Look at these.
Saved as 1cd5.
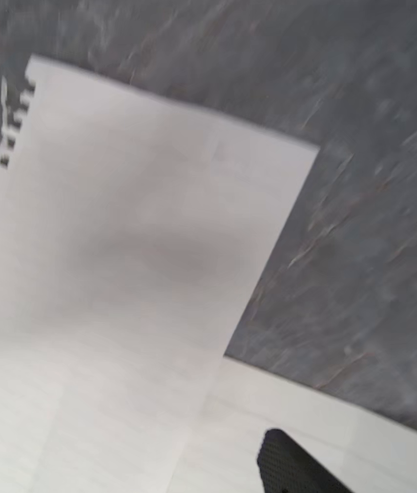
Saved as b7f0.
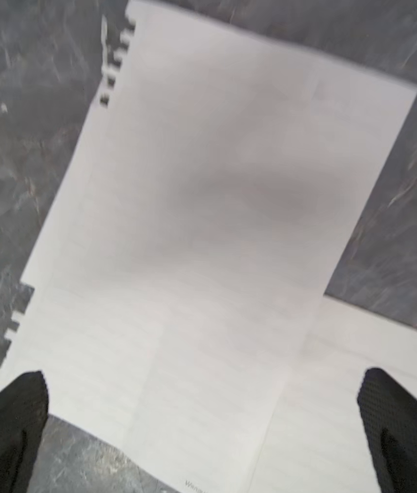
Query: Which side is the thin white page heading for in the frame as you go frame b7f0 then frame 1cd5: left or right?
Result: left
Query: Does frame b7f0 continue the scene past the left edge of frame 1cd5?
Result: yes
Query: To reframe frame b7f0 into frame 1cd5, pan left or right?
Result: right
